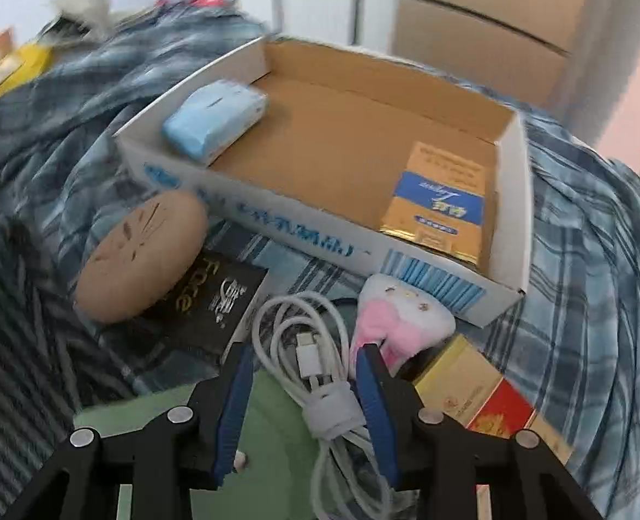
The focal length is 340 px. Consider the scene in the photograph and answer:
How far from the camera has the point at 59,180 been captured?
202mm

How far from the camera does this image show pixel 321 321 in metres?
0.152

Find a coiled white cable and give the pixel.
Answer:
(318, 371)

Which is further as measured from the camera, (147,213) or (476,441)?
(147,213)

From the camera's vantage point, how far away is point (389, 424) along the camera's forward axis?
7.6cm

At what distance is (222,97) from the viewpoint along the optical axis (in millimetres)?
207

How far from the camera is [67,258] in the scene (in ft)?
0.536

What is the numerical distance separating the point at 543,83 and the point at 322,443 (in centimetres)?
105.4

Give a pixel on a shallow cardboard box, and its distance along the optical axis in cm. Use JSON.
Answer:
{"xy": [512, 207], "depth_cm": 17.8}

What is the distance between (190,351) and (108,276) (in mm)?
51

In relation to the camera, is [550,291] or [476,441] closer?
[476,441]

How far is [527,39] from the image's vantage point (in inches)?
25.11

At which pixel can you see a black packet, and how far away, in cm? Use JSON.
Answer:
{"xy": [215, 305], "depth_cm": 13.9}

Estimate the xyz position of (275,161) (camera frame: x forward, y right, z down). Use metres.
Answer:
(0.218, -0.030, -0.066)

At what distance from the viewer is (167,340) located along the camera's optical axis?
5.65 inches

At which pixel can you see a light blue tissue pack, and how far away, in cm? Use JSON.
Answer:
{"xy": [215, 117], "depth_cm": 19.7}

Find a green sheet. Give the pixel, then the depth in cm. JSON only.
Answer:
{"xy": [269, 453], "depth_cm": 11.5}

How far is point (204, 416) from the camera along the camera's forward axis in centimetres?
7.5

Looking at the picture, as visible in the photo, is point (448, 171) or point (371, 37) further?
point (371, 37)

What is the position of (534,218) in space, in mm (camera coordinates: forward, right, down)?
(210, 159, -31)

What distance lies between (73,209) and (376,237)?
7.50 inches

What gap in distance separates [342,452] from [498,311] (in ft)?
0.313
